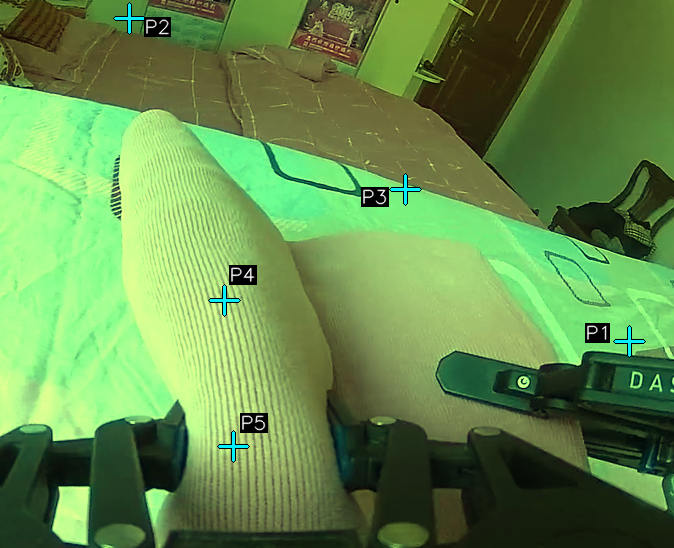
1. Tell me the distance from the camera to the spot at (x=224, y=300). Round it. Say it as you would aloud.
five inches
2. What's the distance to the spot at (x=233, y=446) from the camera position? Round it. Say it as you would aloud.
four inches
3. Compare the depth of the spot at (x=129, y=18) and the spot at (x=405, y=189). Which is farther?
the spot at (x=129, y=18)
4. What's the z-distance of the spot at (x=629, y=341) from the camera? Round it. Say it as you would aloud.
twenty-three inches
